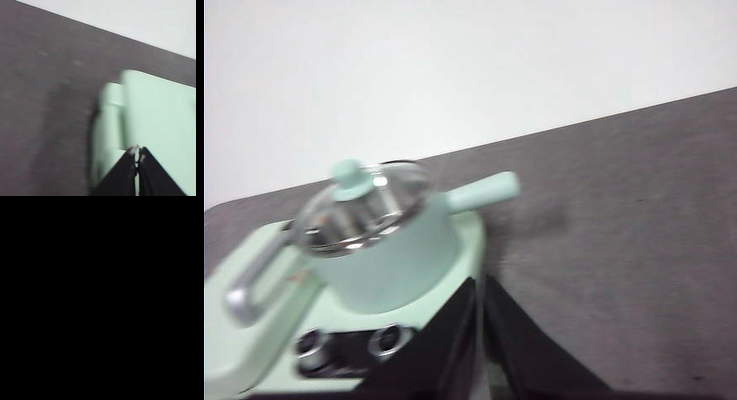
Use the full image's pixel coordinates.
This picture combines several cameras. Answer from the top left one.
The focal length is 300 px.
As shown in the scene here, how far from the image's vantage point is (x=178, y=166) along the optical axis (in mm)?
321

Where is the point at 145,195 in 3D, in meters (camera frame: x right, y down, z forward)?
(0.015, 0.030, 0.095)

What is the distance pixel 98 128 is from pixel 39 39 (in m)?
0.290

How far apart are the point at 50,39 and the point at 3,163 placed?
319 mm

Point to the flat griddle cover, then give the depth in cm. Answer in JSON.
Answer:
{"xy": [165, 124], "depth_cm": 37.1}

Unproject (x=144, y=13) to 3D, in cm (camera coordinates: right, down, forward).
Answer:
(11.5, -20.8, 73.1)

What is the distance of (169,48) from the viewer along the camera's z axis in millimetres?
795

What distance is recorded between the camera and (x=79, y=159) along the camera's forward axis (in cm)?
40.4

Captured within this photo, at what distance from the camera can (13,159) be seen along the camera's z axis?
14.71 inches

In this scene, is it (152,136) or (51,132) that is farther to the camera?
(51,132)

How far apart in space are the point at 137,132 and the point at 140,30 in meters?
0.472

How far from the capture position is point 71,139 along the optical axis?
16.81 inches

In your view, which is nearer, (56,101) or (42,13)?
(56,101)

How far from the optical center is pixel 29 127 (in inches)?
16.53

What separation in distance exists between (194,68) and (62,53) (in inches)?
14.13

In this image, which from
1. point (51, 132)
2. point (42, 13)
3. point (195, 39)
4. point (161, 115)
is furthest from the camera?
point (195, 39)

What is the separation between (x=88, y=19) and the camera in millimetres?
739

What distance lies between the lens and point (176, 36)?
2.537 feet
